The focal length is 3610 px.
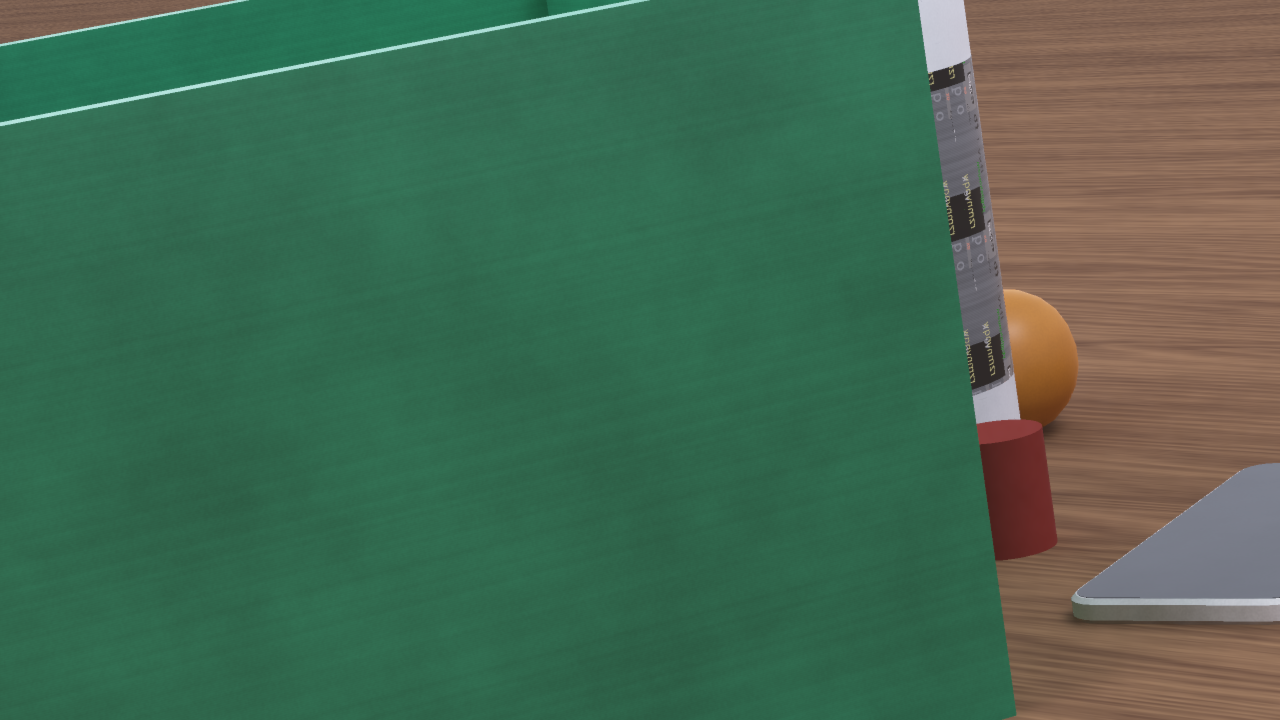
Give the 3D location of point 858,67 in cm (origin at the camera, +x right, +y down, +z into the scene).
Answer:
(6.0, -8.0, 98.5)

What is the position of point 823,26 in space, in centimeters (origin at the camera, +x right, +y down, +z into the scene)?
(5.0, -9.0, 98.0)

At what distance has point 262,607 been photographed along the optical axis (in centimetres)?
93.4

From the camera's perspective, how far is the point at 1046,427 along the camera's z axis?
1.381m

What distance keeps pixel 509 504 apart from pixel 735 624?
0.076 meters

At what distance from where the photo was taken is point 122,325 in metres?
0.911

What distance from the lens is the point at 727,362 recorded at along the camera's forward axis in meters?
0.980

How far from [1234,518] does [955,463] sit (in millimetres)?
194

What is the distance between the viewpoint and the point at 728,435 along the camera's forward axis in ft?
3.222

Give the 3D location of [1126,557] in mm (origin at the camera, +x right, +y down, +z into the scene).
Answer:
(154, 63, 1147)

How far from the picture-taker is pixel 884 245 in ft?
3.263

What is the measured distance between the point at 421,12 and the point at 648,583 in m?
0.292

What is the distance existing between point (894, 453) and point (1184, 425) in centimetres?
37.1

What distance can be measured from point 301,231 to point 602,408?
0.321 ft

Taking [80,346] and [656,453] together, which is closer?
[80,346]

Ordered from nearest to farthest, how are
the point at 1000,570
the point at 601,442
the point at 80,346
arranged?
1. the point at 80,346
2. the point at 601,442
3. the point at 1000,570

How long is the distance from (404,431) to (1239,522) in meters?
0.341

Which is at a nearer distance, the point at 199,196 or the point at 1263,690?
the point at 199,196

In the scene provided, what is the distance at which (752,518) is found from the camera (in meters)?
0.988

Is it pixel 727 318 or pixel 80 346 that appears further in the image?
pixel 727 318

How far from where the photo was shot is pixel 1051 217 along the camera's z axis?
1.848 metres

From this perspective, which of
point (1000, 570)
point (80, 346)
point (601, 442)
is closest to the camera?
point (80, 346)

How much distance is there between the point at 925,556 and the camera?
39.80 inches
